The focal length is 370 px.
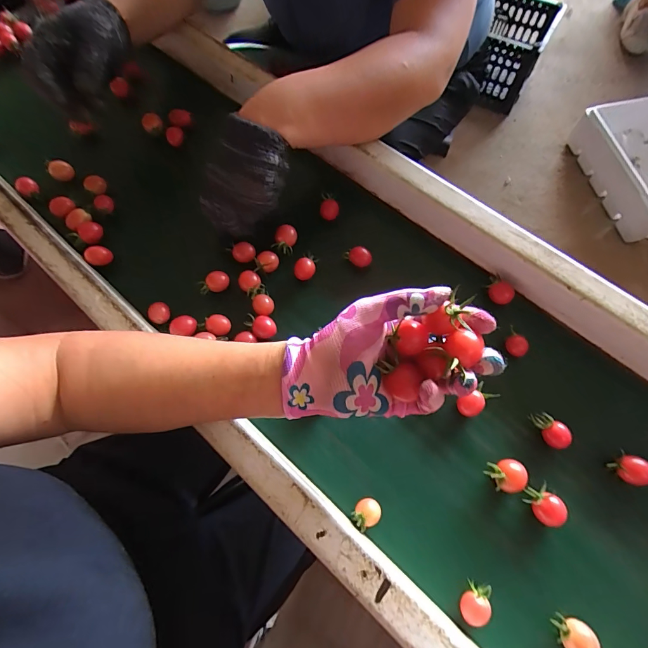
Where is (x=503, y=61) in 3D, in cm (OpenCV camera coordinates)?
(54.9, -80.4, 114.6)

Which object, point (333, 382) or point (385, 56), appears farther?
point (385, 56)

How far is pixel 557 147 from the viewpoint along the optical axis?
1190 millimetres

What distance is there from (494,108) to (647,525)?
4.281 ft

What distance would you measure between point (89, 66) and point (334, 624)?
0.996 metres

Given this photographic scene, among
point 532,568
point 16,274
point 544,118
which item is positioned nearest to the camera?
point 532,568

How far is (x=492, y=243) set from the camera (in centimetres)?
40.2

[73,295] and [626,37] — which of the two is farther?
[626,37]

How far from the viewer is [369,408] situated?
28.0cm

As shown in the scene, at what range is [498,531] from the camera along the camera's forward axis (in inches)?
13.42

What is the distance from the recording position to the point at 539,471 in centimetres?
36.3

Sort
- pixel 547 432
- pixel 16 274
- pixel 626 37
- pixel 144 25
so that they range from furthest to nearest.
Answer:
pixel 626 37 → pixel 16 274 → pixel 144 25 → pixel 547 432

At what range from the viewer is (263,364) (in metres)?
0.285

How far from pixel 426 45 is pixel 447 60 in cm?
3.5

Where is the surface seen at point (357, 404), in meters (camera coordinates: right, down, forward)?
(0.025, 0.059, 0.276)

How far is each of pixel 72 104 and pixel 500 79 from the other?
1238mm

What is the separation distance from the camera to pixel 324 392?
27.3 centimetres

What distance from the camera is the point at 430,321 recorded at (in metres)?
0.266

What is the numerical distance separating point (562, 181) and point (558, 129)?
0.184 m

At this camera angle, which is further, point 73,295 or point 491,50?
point 491,50

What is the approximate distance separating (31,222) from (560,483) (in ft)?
2.069

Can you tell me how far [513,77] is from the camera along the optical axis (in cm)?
116.9

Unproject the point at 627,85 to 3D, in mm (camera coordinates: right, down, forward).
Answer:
(1132, -890, 1394)
